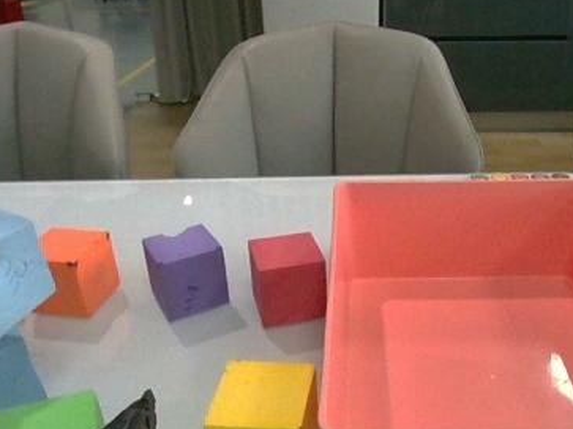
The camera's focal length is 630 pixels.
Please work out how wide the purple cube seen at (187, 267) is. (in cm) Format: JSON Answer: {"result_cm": 7.2}
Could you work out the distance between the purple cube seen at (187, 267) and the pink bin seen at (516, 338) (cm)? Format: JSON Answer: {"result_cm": 29.6}
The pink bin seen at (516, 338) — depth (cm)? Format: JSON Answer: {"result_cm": 54.3}
